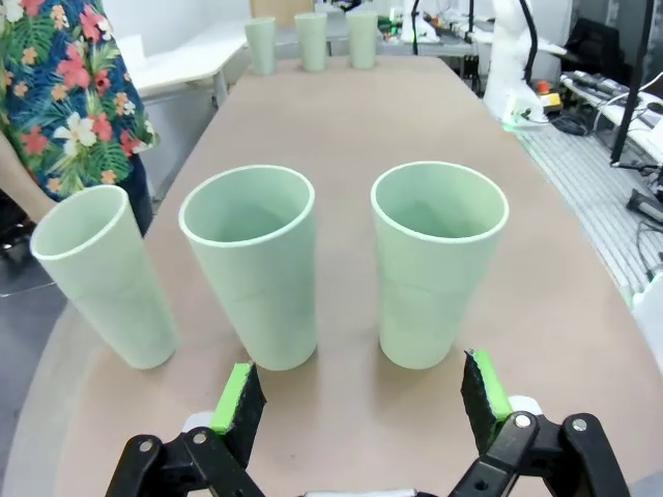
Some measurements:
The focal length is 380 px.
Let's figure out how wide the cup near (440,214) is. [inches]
3in
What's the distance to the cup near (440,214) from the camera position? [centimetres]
28cm
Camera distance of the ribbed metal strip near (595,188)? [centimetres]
75cm
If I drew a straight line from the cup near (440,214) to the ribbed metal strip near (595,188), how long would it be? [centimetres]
74cm
